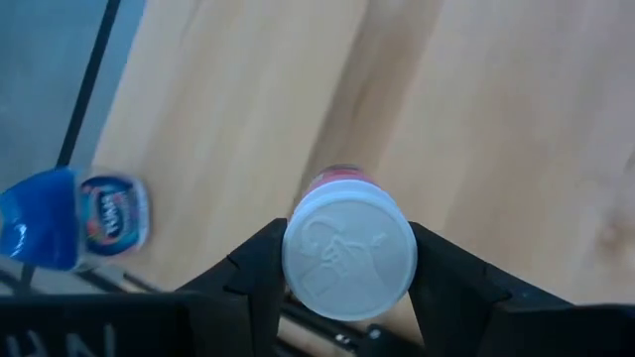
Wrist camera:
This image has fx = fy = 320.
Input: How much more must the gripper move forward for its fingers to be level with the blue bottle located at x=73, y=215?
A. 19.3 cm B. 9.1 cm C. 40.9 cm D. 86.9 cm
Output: B
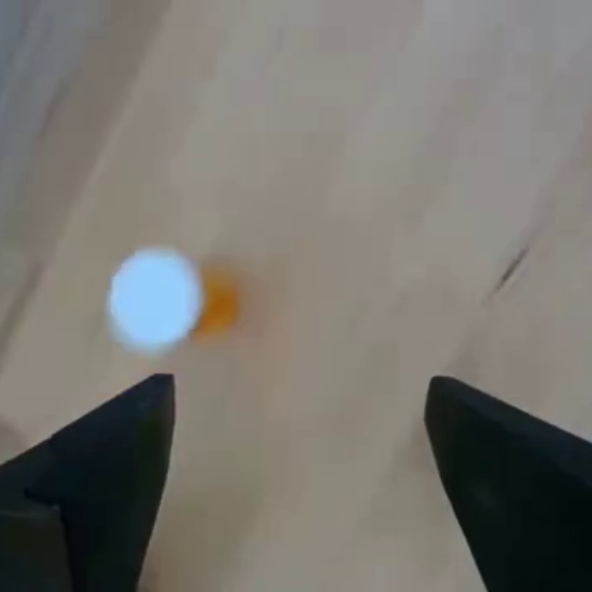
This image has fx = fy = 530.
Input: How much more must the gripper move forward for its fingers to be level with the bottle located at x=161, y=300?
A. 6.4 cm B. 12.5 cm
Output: B
